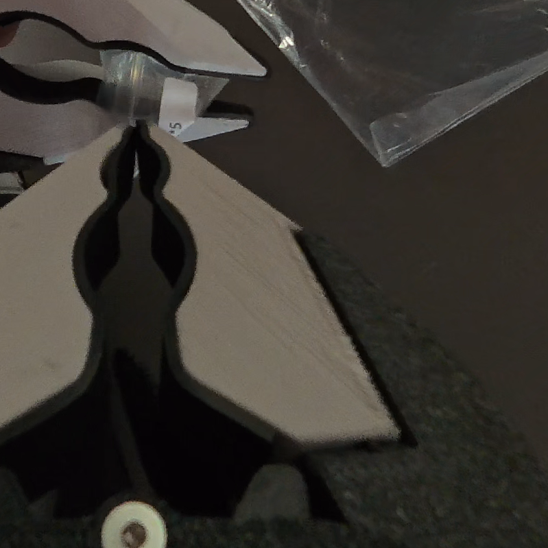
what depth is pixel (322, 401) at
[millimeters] 75
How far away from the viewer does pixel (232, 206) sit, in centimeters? 10.2
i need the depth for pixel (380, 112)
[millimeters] 200
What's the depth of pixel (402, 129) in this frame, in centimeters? 19.8
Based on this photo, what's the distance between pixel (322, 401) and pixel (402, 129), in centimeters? 14.5
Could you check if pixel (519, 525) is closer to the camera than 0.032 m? No
